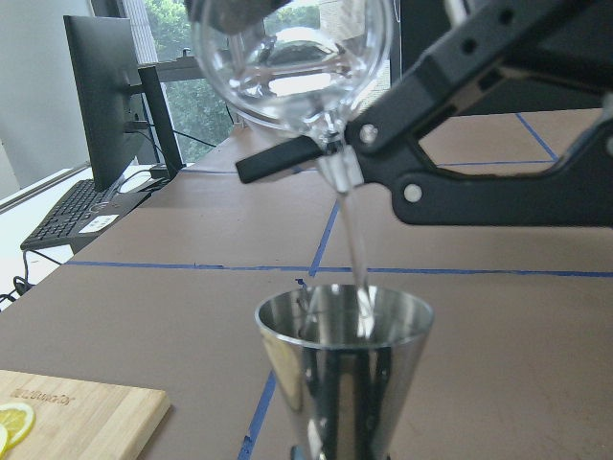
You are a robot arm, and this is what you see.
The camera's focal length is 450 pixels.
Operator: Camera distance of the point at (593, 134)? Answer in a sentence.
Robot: Measured from the camera, the point at (593, 134) is 13.4 cm away.
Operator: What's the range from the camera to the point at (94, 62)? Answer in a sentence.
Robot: The distance between the lens and the point at (94, 62) is 85.3 cm.
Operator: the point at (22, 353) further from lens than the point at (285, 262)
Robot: No.
